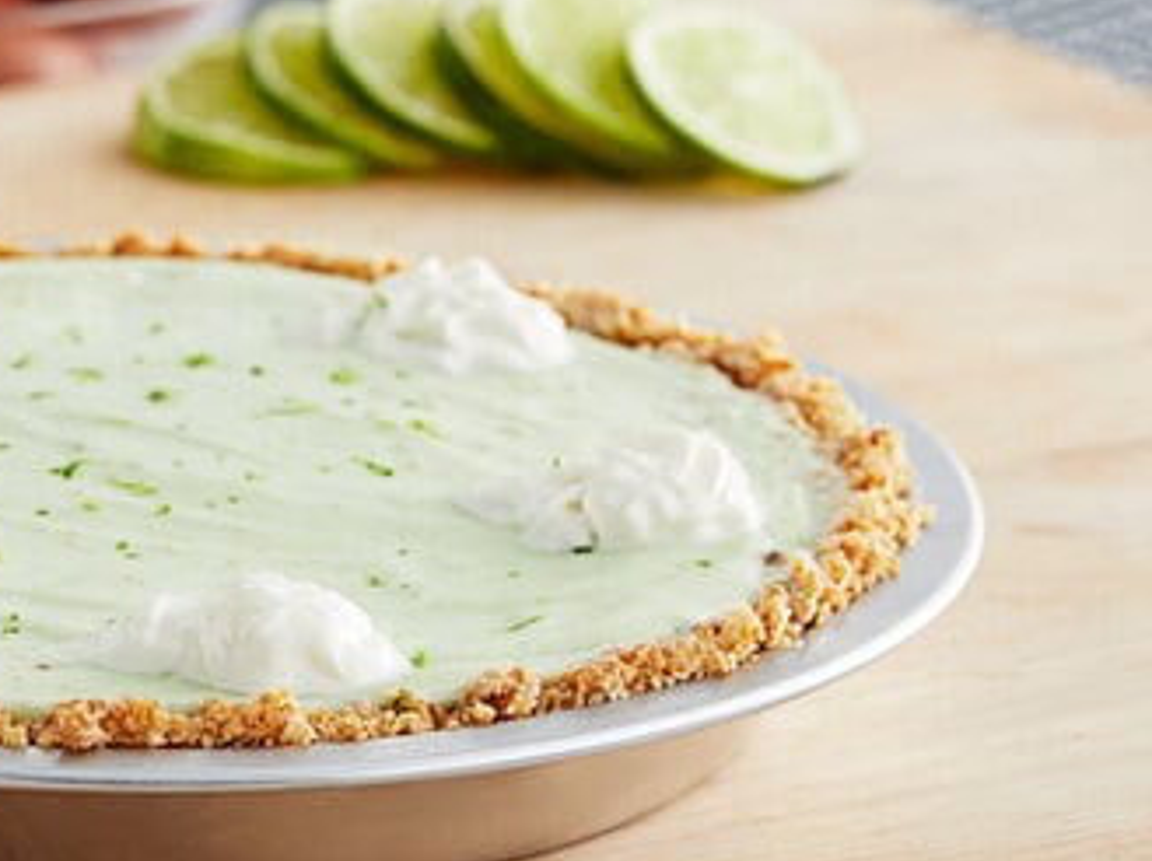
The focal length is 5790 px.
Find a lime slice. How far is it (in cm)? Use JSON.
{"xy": [744, 92], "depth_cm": 107.7}
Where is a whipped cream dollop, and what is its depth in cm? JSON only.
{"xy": [257, 638], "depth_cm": 77.9}
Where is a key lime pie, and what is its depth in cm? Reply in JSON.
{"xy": [131, 502], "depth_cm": 84.7}
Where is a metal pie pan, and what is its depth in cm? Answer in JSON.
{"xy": [92, 796], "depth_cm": 76.9}
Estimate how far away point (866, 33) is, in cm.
116.0
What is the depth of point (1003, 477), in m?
0.93
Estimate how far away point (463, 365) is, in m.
0.89
